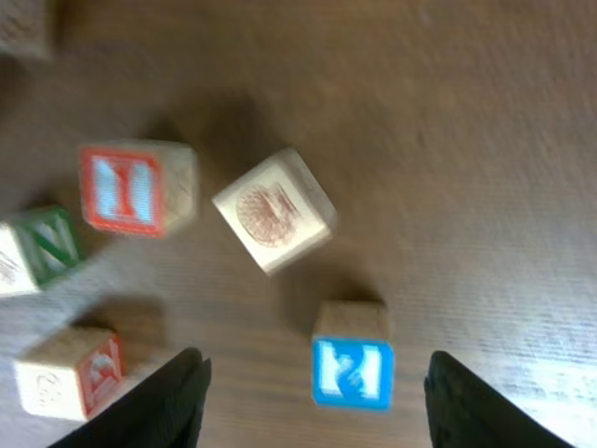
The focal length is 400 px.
1. From this vantage point, how far off is the spot at <391, 199>? Reply in plain English.
Relative to the camera, the spot at <391, 199> sits at a depth of 6.3 inches.
2. Depth-wise, the spot at <189, 284> or the spot at <386, 184>: which comes first? Reply in plain English.
Between the spot at <189, 284> and the spot at <386, 184>, the one closer to the camera is the spot at <386, 184>.
3. Not the pixel distance, the real one: how far is the spot at <386, 184> from the spot at <90, 151>? Reply in plain English.
The 3D distance between the spot at <386, 184> and the spot at <90, 151> comes to 4.4 inches.
4. Let me know the depth of the spot at <207, 351>. Reply in plain English.
The spot at <207, 351> has a depth from the camera of 7.7 inches.
5. More than 10 inches between the camera and the spot at <340, 373>? (yes/no)
No.
6. Tell me how far into the scene the spot at <351, 391> sits, measured from the camera. Reply in plain English.
The photo places the spot at <351, 391> at a depth of 6.0 inches.
7. Looking at this photo, what's the depth of the spot at <90, 151>? Reply in plain English.
The estimated depth of the spot at <90, 151> from the camera is 5.7 inches.
